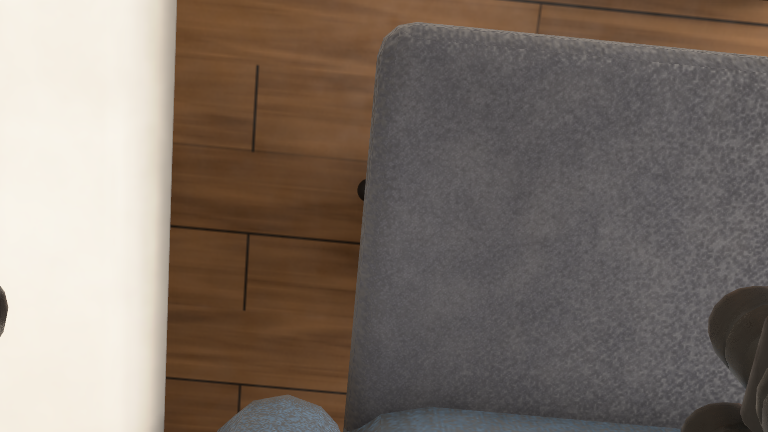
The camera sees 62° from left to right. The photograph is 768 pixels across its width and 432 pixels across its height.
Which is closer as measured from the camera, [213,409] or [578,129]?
[578,129]

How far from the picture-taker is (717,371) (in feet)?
1.80

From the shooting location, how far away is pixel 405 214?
0.52 metres

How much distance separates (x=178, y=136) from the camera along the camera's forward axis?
1068 mm

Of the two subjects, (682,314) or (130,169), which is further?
(682,314)

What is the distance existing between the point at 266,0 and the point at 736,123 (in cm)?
74.6

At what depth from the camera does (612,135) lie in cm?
51.0

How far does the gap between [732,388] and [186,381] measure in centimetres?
90.1

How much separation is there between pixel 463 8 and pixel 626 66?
57.1cm

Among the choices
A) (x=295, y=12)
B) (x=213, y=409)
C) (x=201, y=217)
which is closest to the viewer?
(x=295, y=12)

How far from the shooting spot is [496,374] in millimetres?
550

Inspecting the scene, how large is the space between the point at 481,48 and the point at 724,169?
21.8 cm

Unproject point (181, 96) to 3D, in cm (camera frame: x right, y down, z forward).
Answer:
(-33.2, -19.6, 105.5)

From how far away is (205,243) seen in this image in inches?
43.46

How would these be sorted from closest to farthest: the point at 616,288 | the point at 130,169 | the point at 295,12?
1. the point at 130,169
2. the point at 616,288
3. the point at 295,12

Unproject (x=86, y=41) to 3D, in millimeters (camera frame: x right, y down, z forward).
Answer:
(-140, -82, 303)

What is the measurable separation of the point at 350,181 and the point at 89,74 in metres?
0.78

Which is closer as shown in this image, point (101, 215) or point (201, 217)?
point (101, 215)

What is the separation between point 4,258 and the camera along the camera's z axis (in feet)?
1.06

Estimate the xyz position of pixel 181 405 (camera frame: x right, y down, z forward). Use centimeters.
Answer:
(-36.6, 34.3, 116.3)

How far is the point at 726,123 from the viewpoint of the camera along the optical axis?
20.01 inches

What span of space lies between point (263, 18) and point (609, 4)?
553 mm

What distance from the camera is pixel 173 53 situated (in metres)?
0.33
